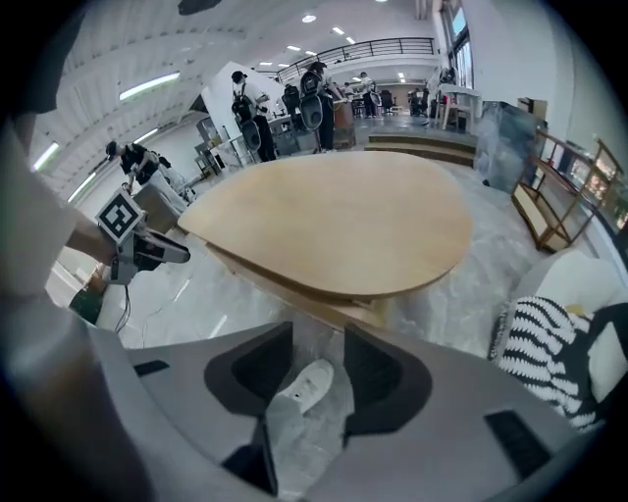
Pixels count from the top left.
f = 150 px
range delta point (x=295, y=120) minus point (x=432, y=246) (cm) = 255
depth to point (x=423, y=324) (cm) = 44
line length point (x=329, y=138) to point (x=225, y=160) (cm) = 309
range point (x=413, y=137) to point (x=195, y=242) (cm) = 286
